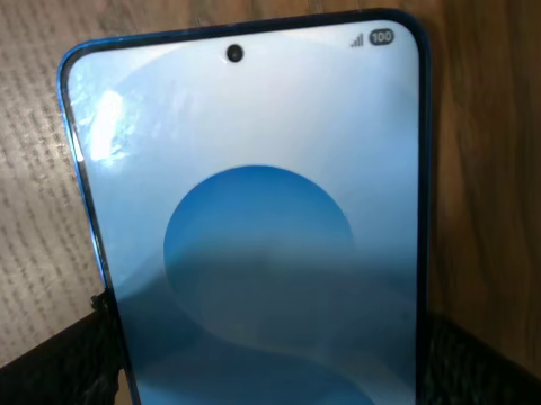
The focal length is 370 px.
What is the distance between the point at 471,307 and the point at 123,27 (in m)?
0.110

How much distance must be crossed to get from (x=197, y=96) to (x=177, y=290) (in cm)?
4.6

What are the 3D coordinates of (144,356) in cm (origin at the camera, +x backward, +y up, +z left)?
(-9.3, -3.9, 3.2)

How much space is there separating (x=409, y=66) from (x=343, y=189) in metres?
0.029

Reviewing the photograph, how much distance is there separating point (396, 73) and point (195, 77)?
42 millimetres

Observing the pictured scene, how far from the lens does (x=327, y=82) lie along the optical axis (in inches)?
3.00

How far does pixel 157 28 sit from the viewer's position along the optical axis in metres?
0.081

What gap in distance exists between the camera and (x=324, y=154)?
79 mm

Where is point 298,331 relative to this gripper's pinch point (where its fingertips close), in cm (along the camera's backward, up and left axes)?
(0.6, 0.2, -0.7)

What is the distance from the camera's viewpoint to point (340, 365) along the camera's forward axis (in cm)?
9.1

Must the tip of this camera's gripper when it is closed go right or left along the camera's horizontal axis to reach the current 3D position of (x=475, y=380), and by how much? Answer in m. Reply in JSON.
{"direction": "right", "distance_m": 0.038}

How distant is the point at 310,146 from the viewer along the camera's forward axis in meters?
0.079

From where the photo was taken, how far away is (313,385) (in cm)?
9.3

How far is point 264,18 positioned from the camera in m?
0.079

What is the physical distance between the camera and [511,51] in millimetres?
79

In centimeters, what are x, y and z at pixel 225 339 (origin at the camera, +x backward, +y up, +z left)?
(-9.1, -3.4, 1.1)

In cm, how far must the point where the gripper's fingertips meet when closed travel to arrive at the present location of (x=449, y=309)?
4.7

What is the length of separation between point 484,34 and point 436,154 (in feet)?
0.090

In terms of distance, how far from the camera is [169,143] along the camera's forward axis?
8.0 centimetres

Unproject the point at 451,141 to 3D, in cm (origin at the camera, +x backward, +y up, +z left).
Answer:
(-8.4, 1.4, -4.2)

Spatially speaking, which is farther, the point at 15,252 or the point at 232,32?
the point at 15,252

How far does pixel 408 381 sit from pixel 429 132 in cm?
6.2
